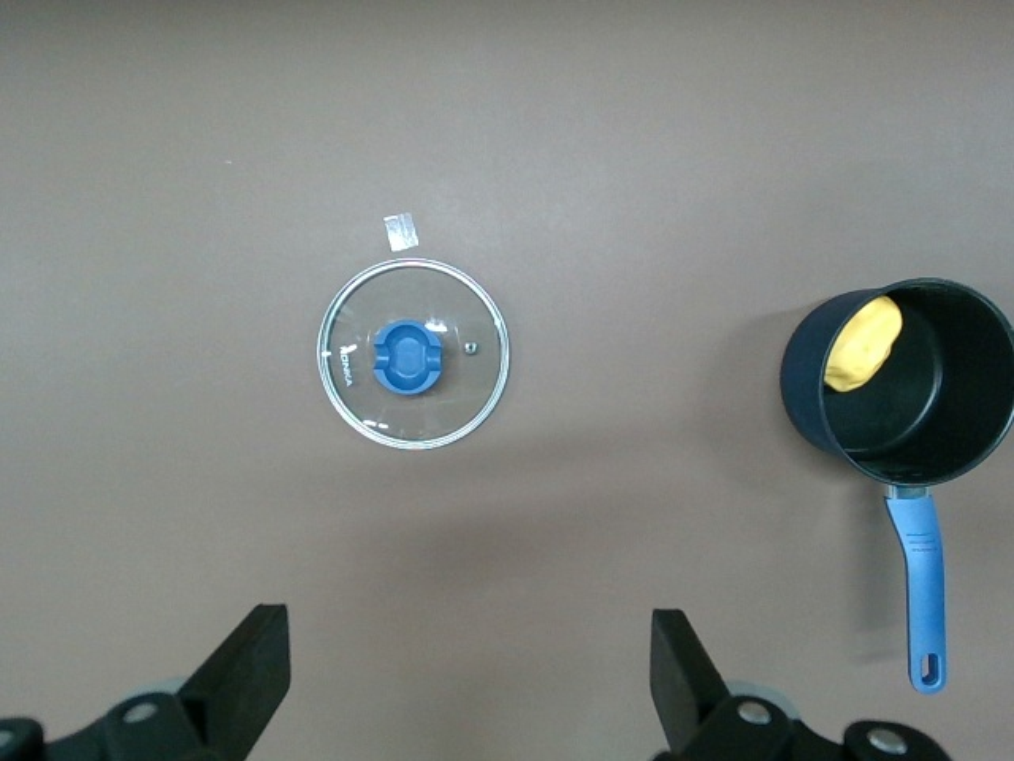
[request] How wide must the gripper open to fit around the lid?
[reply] 168 millimetres
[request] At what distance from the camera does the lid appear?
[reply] 501 millimetres
